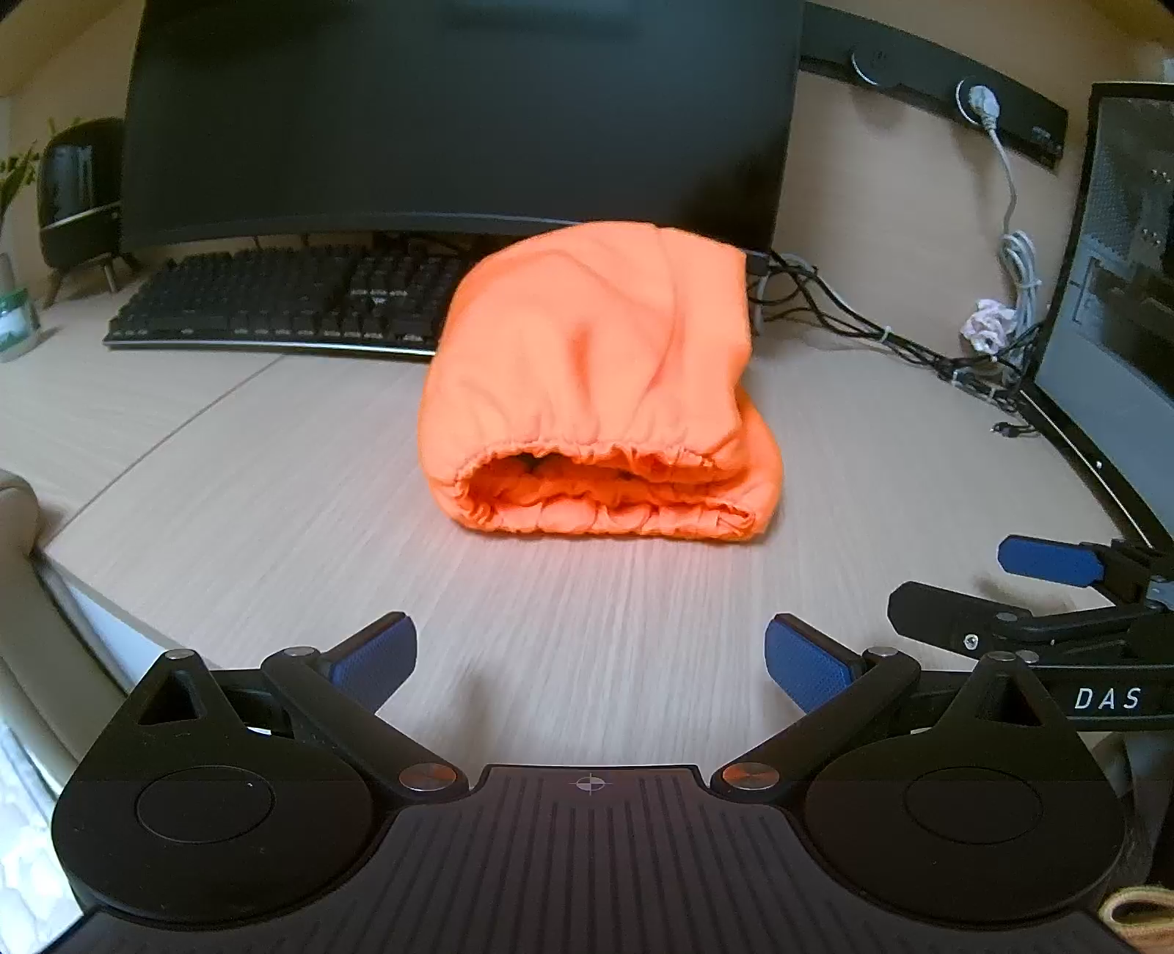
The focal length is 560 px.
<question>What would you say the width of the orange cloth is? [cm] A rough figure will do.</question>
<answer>Looks like 14cm.</answer>
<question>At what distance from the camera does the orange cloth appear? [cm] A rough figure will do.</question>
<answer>22cm or so.</answer>
